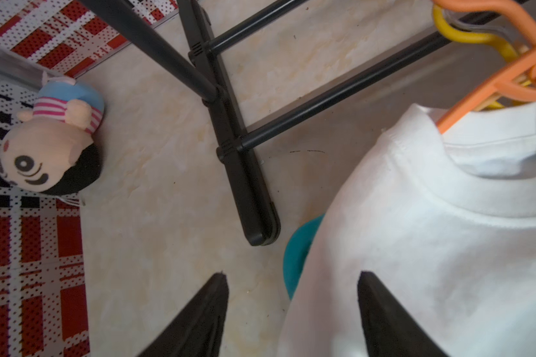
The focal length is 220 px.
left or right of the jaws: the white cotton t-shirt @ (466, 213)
My answer: right.
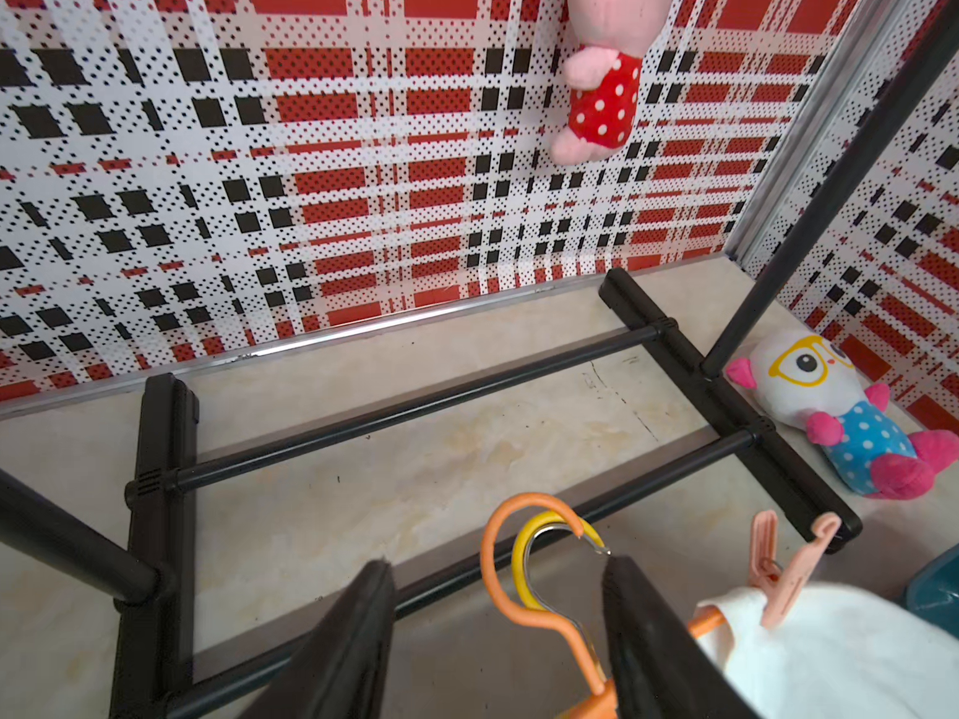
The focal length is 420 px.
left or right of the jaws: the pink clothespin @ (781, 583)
My answer: right.
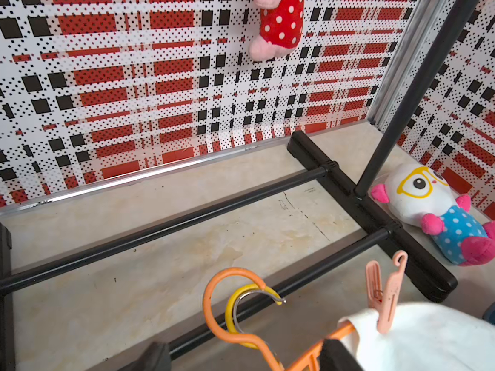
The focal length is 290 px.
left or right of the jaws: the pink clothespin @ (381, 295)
My answer: right.
